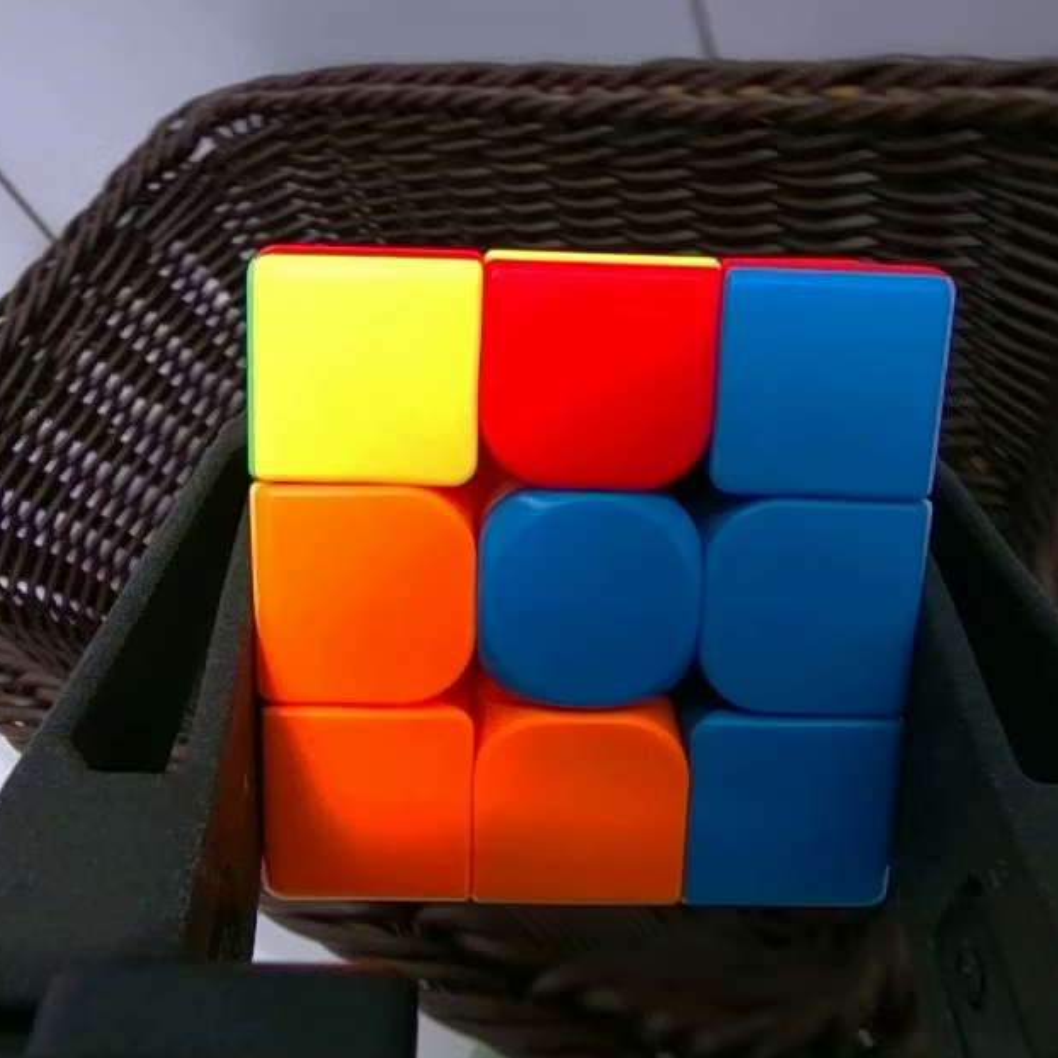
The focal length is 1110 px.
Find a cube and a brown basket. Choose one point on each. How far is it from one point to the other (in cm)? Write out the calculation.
Cube: pixel (587, 577), depth ~ 9.6 cm
Brown basket: pixel (655, 118), depth ~ 25.8 cm
Gap across the image ~ 10.0 cm
Depth gap = 25.8 - 9.6 = 16.2 cm
Total distance = sqrt(gap across the image**2 + depth gap**2) = sqrt(10.0**2 + 16.2**2) = 19.0 cm
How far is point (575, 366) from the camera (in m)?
0.092
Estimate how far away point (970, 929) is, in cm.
8.1
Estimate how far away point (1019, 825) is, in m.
0.077
